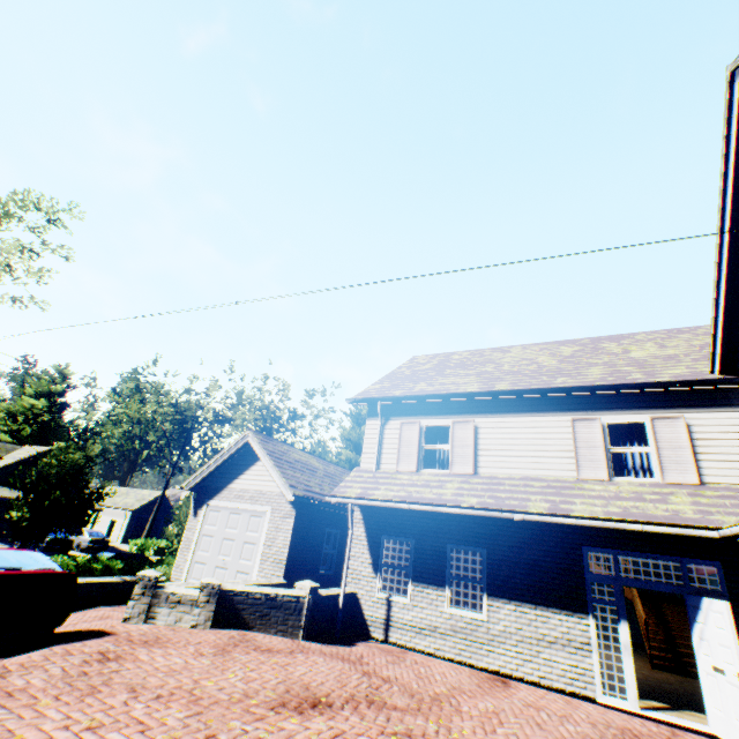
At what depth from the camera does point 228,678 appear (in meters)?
5.62

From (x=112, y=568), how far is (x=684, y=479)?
67.4 feet

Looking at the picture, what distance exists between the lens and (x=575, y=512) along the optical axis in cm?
823

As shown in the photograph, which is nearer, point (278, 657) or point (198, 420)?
point (278, 657)

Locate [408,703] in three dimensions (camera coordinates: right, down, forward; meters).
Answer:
(0.63, 5.48, 6.05)

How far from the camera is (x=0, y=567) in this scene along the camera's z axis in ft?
20.8

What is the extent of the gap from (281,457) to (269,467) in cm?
99

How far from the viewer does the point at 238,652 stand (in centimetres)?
672

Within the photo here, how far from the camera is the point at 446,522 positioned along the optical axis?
10.5 m

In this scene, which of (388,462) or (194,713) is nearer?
(194,713)

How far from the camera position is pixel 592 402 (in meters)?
10.1

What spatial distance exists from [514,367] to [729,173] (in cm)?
734

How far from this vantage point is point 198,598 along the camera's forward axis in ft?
26.5

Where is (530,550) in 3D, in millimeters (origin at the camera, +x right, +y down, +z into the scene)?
(4053, 4547, 9297)

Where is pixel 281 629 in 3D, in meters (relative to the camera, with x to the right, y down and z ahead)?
(-2.03, 5.98, 8.49)

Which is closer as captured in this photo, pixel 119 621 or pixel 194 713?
pixel 194 713

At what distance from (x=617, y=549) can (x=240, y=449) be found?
42.2 ft

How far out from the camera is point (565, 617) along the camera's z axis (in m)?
8.46

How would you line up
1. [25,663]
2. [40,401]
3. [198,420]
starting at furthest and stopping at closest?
[40,401]
[198,420]
[25,663]

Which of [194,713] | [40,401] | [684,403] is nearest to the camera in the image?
[194,713]

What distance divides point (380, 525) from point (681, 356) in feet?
33.9

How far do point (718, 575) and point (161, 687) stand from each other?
1041cm

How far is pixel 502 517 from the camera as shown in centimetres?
865
